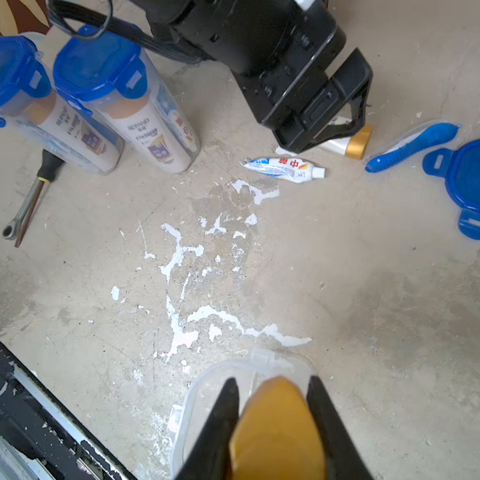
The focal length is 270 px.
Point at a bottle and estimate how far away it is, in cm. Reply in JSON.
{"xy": [107, 79], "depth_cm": 23.1}
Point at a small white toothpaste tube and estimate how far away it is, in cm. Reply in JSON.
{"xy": [297, 171], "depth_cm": 32.3}
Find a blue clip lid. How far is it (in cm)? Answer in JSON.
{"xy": [3, 69], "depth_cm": 26.6}
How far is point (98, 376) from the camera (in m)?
0.314
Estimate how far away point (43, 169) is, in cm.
40.1
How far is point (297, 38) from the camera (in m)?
0.155
